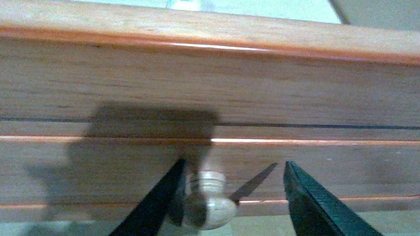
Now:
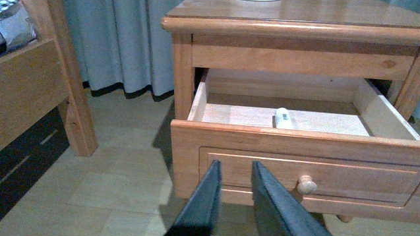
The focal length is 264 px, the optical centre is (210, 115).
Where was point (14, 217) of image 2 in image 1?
out of view
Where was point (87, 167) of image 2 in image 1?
out of view
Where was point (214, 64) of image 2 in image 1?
out of view
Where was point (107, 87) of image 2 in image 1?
out of view
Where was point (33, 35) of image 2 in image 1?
out of view
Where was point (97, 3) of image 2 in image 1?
out of view
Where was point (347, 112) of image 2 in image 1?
out of view
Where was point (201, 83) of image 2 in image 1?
out of view
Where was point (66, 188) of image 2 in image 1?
out of view
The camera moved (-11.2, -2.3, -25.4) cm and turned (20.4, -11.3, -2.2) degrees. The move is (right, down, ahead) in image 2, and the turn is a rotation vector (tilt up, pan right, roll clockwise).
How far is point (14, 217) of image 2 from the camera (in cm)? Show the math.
Same point in image 1: out of view, so can't triangulate
Depth ≈ 65.5 cm
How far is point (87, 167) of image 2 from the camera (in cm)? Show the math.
Same point in image 1: out of view, so can't triangulate
Depth ≈ 80.9 cm
